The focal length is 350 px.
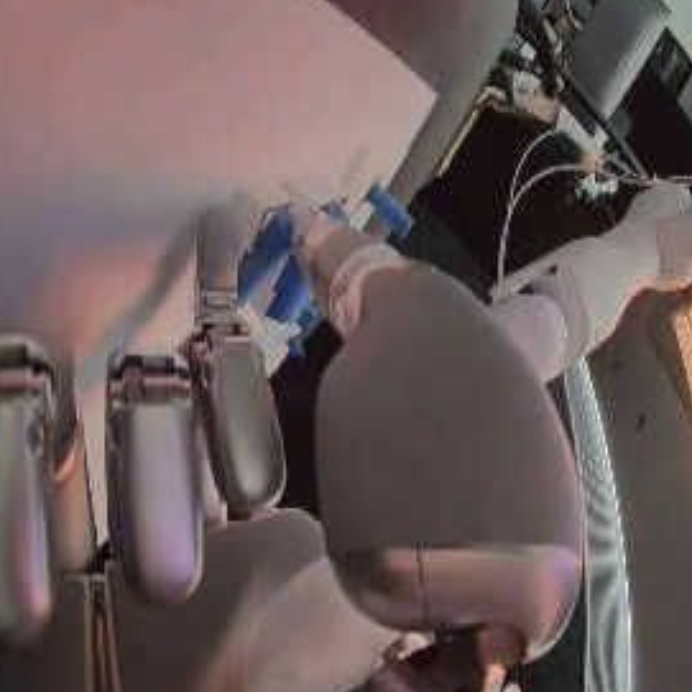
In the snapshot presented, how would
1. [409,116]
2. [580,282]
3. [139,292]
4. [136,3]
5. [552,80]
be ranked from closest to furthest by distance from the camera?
[136,3]
[139,292]
[409,116]
[580,282]
[552,80]

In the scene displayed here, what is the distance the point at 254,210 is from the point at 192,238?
0.03 meters

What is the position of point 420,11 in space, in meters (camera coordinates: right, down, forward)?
(0.049, -0.148, 0.156)

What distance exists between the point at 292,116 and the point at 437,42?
17.1 cm

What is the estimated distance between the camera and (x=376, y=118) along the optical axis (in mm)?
197

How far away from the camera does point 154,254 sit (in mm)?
98

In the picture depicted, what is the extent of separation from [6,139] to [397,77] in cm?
20.2

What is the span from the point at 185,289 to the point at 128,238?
0.05 metres

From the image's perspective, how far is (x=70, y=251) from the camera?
0.217ft

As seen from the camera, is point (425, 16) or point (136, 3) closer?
point (136, 3)

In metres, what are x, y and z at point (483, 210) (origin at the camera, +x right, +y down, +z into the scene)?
(1.224, -0.912, 2.808)

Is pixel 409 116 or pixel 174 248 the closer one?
pixel 174 248

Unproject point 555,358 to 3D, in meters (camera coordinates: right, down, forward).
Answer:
(0.239, 0.014, 0.359)

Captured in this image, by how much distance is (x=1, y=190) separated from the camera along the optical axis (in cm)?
4.1

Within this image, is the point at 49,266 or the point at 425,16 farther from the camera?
the point at 425,16

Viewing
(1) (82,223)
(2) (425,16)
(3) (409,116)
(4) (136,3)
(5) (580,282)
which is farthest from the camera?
(5) (580,282)

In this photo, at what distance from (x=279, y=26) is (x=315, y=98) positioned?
0.139 ft

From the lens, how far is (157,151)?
2.92 inches

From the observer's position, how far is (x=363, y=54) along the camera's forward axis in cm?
13.6

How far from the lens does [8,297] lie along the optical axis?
0.05 m

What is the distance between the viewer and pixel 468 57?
1.095 ft

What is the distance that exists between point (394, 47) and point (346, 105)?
44 mm

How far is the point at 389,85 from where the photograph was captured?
0.18 metres
